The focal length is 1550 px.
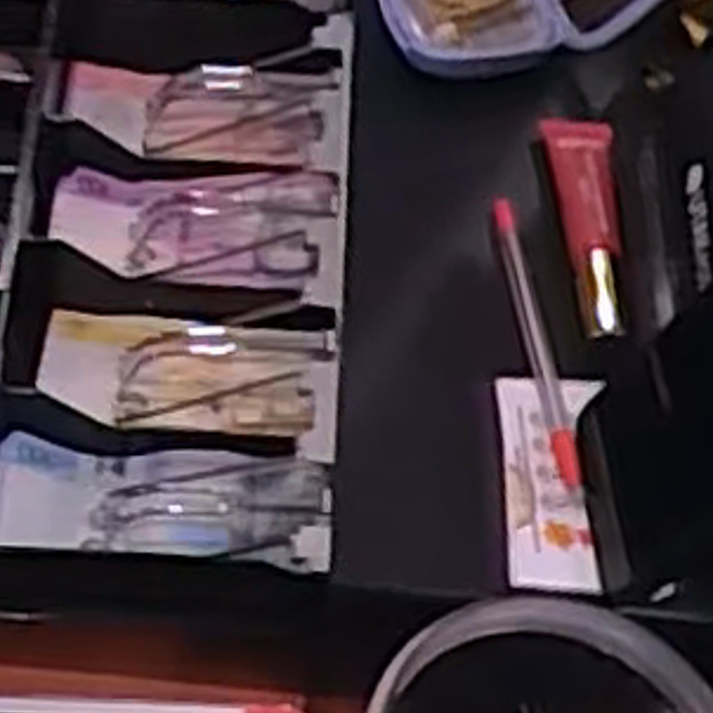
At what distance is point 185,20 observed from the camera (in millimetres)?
704

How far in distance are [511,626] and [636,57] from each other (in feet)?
0.963

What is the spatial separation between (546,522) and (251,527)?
108 millimetres

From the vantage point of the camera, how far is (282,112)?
0.700m

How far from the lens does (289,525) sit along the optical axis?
56.2 cm

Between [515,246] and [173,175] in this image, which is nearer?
[515,246]

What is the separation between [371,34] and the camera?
69.1 centimetres

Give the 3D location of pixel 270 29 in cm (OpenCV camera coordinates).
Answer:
(-3.9, -14.3, 70.1)

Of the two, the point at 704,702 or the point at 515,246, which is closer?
the point at 704,702

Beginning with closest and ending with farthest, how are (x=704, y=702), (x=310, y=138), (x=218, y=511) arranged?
(x=704, y=702), (x=218, y=511), (x=310, y=138)

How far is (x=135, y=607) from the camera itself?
1.782 feet

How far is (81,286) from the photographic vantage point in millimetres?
641

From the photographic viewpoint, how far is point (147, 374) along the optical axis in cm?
62.6

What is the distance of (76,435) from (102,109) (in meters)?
0.191

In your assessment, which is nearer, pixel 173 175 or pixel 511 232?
pixel 511 232

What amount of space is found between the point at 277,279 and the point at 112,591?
0.538ft

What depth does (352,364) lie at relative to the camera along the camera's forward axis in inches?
23.35

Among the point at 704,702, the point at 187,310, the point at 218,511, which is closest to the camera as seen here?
the point at 704,702

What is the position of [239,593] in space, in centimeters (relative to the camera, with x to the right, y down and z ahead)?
(-4.0, 8.3, 53.6)

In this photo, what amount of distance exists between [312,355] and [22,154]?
17.3 cm

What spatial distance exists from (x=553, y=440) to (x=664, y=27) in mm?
222

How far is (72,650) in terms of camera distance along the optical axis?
0.563m

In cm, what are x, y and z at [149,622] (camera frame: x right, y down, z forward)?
(-7.4, 9.6, 55.1)
